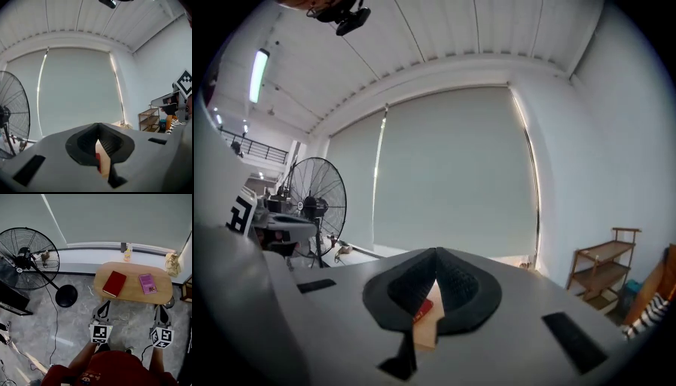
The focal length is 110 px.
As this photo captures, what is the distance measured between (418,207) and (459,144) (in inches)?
29.55

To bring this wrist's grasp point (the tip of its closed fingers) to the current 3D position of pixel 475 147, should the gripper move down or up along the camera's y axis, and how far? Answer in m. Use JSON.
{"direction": "up", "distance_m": 0.489}

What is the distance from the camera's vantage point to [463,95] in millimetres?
1139

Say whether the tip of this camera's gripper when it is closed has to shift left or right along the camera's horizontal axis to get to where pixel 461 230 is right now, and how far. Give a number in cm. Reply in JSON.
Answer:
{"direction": "right", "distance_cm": 24.4}

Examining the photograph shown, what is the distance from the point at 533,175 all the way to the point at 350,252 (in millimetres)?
2427

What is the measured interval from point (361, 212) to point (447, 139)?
1.40 meters

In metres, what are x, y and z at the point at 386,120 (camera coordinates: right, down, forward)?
(-0.714, -1.039, 1.407)

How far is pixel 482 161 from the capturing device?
1.00m

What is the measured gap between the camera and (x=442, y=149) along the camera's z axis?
1.12m

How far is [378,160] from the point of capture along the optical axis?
133.6 centimetres

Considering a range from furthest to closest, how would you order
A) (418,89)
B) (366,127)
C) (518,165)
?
1. (366,127)
2. (418,89)
3. (518,165)

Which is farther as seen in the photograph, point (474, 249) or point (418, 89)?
point (418, 89)

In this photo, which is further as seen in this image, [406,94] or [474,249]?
[406,94]

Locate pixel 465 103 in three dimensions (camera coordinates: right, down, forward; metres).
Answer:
(0.356, -1.057, 1.119)

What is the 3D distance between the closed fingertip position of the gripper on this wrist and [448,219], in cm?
94.6

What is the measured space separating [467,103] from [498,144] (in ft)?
2.12

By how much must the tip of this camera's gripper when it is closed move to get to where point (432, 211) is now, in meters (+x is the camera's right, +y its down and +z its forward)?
(-0.024, 0.137, 0.964)

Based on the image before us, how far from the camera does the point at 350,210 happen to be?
140.1 cm

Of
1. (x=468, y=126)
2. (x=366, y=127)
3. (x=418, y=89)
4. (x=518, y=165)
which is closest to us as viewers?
(x=518, y=165)

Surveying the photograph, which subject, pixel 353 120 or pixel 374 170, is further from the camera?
pixel 353 120

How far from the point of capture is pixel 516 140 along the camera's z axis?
3.070 ft

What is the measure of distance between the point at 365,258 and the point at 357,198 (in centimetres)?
81.6

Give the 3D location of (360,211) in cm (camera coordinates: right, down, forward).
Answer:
(-101.0, 27.5, 133.6)

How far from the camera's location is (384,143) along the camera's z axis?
1346mm

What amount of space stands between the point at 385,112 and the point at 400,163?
3.194 ft

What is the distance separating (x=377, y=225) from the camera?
4.010 ft

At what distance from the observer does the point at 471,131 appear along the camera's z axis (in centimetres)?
106.3
